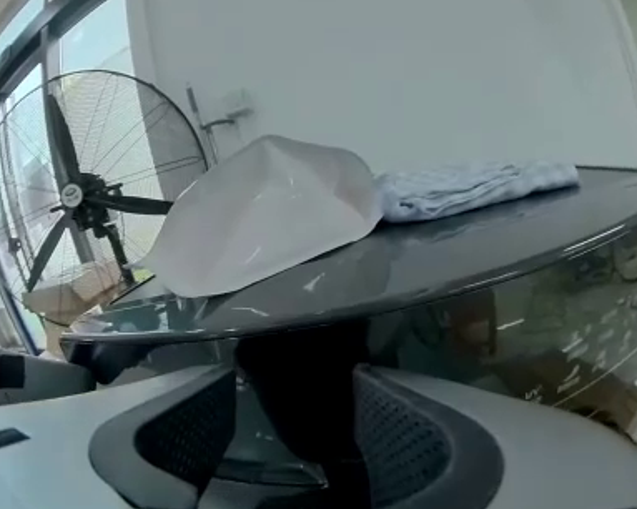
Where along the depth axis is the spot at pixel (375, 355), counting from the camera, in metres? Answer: Approximately 0.096 metres.
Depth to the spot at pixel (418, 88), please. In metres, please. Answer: Approximately 0.699 metres.
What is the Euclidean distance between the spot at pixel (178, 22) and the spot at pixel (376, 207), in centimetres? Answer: Approximately 105.0 centimetres.
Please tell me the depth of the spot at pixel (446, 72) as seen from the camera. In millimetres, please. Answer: Approximately 676 millimetres.
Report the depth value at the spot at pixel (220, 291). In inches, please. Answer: Approximately 5.5 inches.
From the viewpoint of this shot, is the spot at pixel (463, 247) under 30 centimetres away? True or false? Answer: True.
